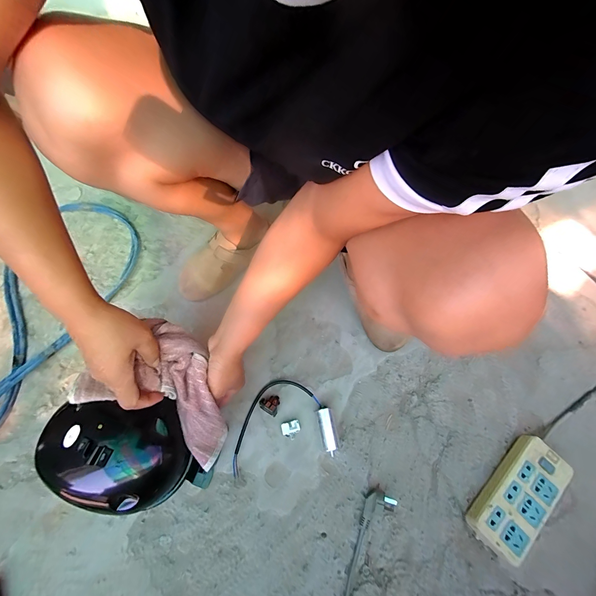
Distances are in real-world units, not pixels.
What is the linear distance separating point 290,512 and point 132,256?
0.60 m

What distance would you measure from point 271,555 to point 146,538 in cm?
19.8

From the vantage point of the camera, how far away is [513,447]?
507 mm

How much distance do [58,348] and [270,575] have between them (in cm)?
54.9

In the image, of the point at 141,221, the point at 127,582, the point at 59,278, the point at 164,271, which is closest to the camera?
the point at 59,278

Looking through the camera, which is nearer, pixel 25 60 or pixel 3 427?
pixel 25 60

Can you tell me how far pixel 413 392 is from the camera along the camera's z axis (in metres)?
0.56

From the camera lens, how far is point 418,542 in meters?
0.46

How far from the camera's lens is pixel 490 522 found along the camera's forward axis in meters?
0.44

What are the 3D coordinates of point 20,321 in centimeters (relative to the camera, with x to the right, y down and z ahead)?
(-57.6, 4.9, 59.6)

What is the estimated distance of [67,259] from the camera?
0.949ft

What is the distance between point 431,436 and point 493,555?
0.18 m

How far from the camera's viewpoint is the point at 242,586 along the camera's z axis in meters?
0.43

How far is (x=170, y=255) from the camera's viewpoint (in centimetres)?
66.8

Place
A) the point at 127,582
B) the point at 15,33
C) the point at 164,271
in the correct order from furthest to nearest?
the point at 164,271 > the point at 127,582 > the point at 15,33

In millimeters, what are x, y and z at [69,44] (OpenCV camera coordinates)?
(-164, -182, 206)

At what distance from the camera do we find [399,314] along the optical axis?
0.23 meters

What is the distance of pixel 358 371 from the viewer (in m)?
0.56

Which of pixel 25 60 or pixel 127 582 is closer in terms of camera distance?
pixel 25 60

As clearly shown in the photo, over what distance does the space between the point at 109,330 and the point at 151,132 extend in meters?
0.20

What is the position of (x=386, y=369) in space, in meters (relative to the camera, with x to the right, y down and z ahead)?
(0.175, 0.142, 0.568)

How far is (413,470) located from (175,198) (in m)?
0.56

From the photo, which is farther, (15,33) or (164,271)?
(164,271)
